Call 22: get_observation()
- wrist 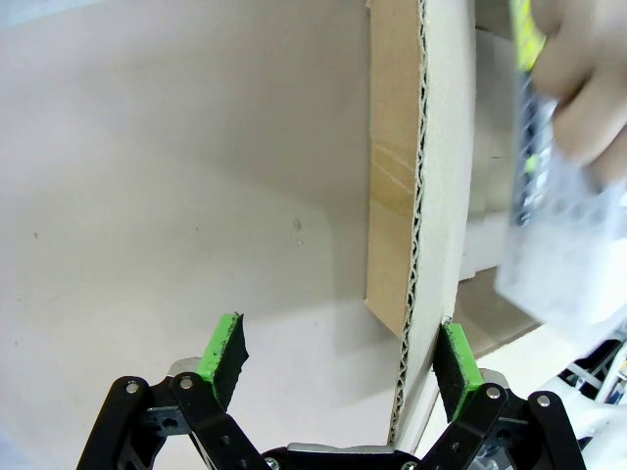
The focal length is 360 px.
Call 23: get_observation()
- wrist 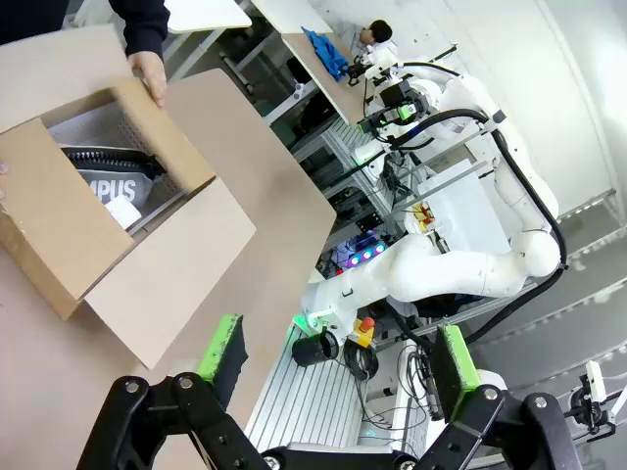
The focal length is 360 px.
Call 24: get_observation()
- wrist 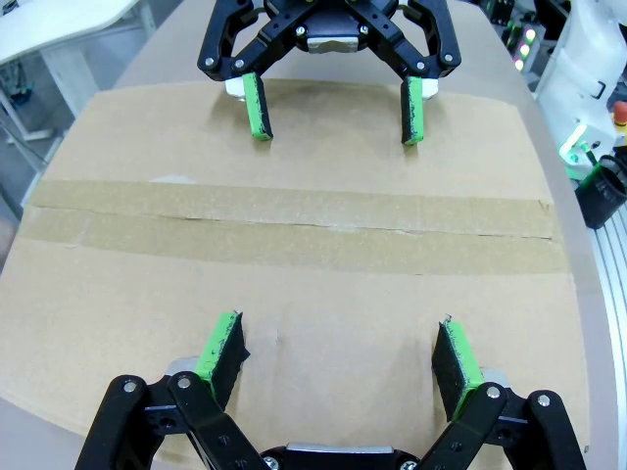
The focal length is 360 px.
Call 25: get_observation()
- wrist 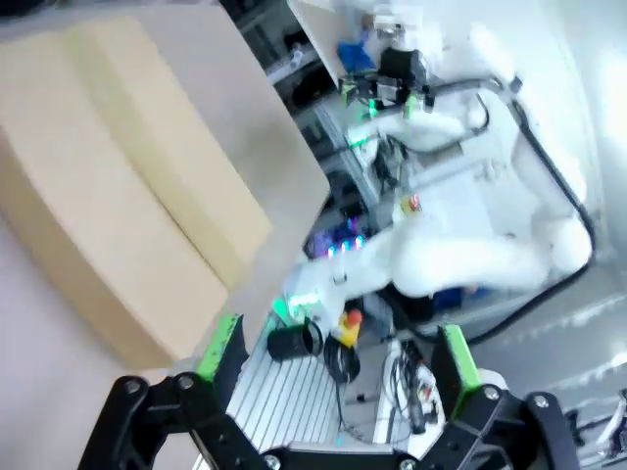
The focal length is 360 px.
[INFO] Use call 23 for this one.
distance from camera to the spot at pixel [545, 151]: 300.1 cm.
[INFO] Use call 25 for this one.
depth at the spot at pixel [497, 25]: 241.3 cm.
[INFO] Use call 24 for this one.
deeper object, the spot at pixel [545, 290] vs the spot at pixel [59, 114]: The spot at pixel [59, 114].
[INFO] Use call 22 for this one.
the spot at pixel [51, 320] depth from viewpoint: 21.1 cm.
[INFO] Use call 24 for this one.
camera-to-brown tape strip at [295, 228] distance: 18.1 cm.
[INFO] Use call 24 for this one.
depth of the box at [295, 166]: 20.2 cm.
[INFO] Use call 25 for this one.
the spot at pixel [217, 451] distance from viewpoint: 7.2 cm.
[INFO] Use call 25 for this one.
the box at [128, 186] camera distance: 30.8 cm.
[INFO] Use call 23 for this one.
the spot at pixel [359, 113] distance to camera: 187.7 cm.
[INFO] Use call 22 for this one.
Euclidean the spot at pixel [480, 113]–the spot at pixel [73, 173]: 33.1 cm.
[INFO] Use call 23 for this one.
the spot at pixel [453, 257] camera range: 80.3 cm.
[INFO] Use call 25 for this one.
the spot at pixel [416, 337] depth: 111.2 cm.
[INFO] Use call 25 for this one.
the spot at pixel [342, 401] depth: 95.6 cm.
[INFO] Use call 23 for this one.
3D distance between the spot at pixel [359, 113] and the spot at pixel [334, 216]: 100.4 cm.
